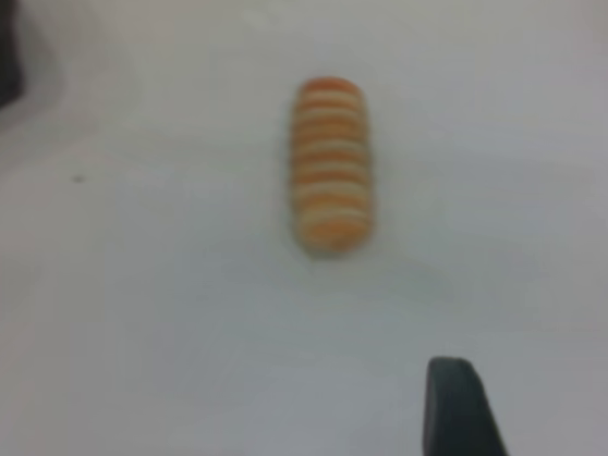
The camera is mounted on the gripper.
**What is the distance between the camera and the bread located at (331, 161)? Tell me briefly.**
Depth: 48.4 cm.

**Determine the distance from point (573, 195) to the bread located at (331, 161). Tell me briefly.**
Looks like 19.3 cm.

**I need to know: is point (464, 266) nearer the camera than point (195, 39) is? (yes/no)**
Yes.

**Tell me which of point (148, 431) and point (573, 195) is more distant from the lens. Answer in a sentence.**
Point (573, 195) is deeper.

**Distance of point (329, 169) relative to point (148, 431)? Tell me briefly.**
Roughly 21.9 cm in a straight line.

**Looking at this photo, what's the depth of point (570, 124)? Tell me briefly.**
55.0 cm or so.

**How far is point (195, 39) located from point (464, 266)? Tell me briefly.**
approx 31.4 cm

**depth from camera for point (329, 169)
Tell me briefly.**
Looks like 48.1 cm.

